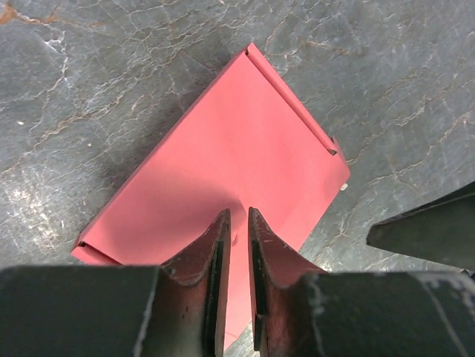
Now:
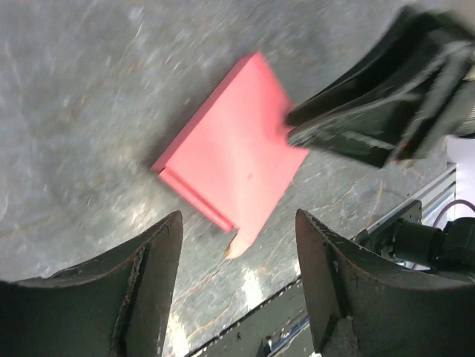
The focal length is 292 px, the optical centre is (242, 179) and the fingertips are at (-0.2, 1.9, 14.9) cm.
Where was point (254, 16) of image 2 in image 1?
[255, 3]
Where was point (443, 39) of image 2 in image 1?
out of view
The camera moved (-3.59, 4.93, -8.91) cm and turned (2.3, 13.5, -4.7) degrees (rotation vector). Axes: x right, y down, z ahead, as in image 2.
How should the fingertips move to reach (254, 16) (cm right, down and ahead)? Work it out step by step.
Same point in image 1: (255, 3)
Lens distortion: small
Without the rotation = (255, 3) rotated by (-2.3, -13.5, 4.7) degrees = (200, 16)
Disparity in x = 200 - 254 = -54 px
Pixels from centre = 200 - 242 = -42 px
Depth = (focal length · move right - pixels from centre · move ahead) / disparity = (292 · (-3.59) - (-42) · (-8.91)) / (-54) = (-1048.28 - 374.22) / (-54) = -1422.5 / (-54) = 26.3 cm
Right of the camera = (x - centre x) · depth / focal length = (254 - 242) · 26.3 / 292 = 1.1 cm
Down from the camera = (y - centre y) · depth / focal length = (16 - 179) · 26.3 / 292 = -14.7 cm
Offset = (right, down, depth) - fingertips = (1.1, -14.7, 26.3) - (-0.2, 1.9, 14.9) = (1.3, -16.6, 11.4) cm
Would closing now pinch that exact spot? no
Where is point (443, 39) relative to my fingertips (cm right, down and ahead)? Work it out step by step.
Same point in image 1: out of view, so can't triangulate
Estimated depth ≈ 16.7 cm
Right of the camera ≈ 11.7 cm
Down from the camera ≈ -8.1 cm
Offset = (right, down, depth) - fingertips = (11.7, -8.1, 16.7) - (-0.2, 1.9, 14.9) = (11.9, -10.0, 1.8) cm
Would closing now pinch that exact spot? no
